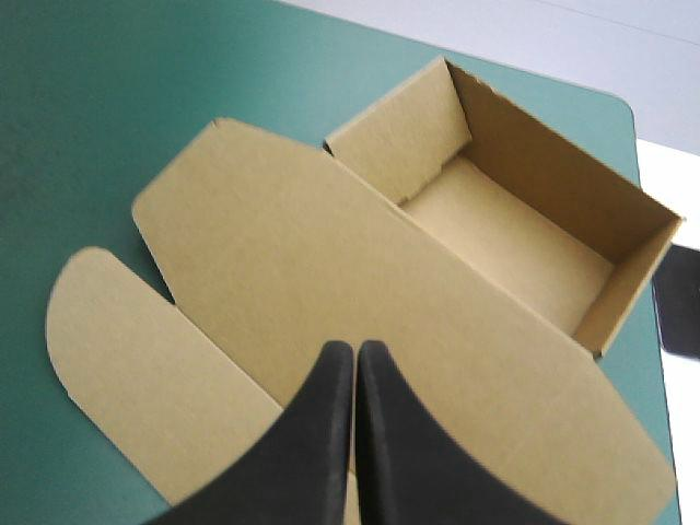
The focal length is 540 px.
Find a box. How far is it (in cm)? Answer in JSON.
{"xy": [533, 212], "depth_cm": 59.4}
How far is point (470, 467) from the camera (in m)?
0.073
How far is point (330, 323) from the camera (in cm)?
41.9
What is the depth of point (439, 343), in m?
0.401
